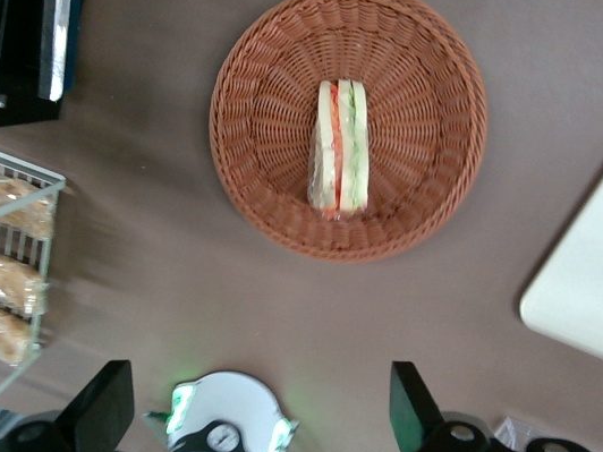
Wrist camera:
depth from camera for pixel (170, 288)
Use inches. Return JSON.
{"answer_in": 24.7}
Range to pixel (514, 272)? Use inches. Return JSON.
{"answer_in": 21.9}
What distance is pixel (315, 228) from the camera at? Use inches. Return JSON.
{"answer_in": 21.1}
